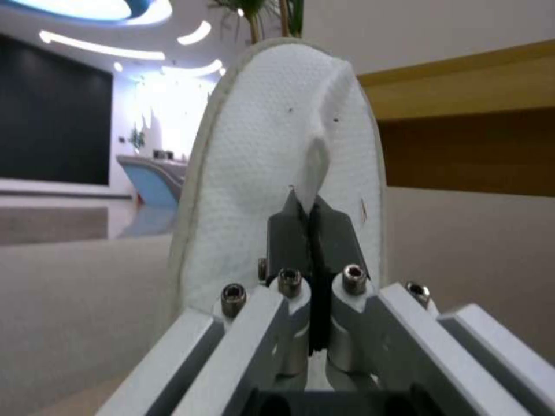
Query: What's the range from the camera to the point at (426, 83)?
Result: 675 mm
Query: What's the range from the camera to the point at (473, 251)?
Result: 1131 mm
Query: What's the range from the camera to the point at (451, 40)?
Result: 1186 mm
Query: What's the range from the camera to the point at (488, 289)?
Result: 1092 mm
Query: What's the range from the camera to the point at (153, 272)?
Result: 2034 mm
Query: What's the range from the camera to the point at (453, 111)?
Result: 639 mm
